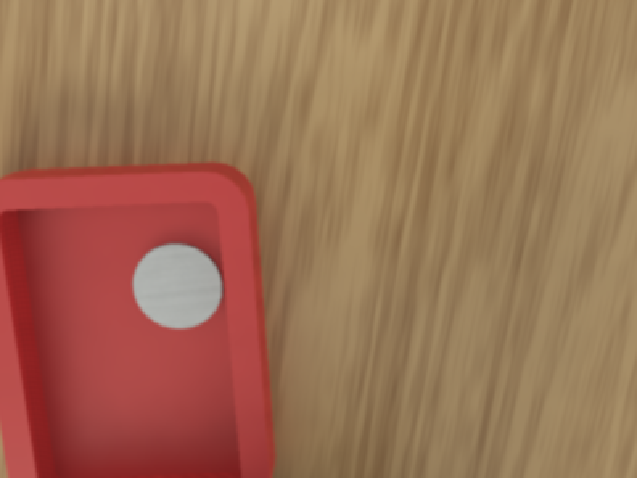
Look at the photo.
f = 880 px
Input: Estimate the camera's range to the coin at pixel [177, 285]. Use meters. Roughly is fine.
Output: 0.24 meters
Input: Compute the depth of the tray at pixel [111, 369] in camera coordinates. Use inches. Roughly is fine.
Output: 10 inches
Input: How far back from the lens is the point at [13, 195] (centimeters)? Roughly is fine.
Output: 22 centimeters
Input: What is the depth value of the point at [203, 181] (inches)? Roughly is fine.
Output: 9 inches
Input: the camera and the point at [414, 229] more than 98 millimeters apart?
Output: Yep
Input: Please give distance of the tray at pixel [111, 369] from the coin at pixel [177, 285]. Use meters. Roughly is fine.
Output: 0.03 meters
